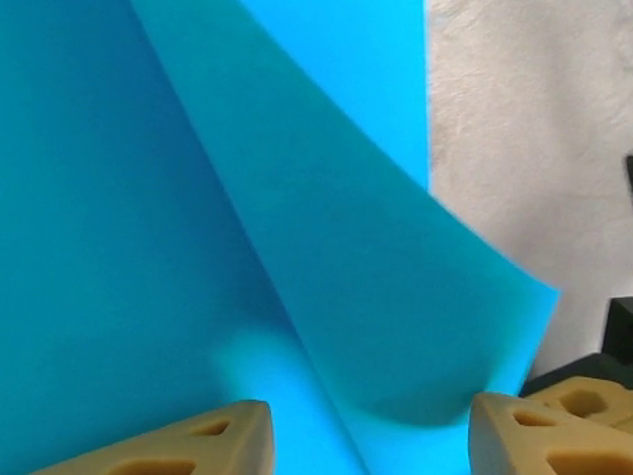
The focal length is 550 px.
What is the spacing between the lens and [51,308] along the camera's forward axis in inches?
3.21

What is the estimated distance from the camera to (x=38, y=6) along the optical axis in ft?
0.244

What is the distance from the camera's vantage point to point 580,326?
201 millimetres

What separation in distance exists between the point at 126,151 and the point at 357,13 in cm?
5.5

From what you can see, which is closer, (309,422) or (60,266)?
(60,266)

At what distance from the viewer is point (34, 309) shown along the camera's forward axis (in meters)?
0.080

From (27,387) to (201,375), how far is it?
0.090 feet

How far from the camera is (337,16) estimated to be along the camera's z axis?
0.106m

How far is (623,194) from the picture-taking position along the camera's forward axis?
212 millimetres

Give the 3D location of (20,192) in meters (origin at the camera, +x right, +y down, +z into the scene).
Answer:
(-0.040, -0.006, 0.077)

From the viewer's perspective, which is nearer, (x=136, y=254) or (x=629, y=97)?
(x=136, y=254)

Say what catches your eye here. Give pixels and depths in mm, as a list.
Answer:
- folded turquoise paper sheet [132,169]: 85 mm

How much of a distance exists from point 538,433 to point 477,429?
16 millimetres

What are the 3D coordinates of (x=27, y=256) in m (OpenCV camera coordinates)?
(-0.040, 0.003, 0.079)

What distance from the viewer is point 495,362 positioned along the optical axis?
100 mm

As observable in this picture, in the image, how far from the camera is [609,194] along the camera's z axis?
0.202 m

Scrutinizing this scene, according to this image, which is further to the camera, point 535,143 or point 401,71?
point 535,143

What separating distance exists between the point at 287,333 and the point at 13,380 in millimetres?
47
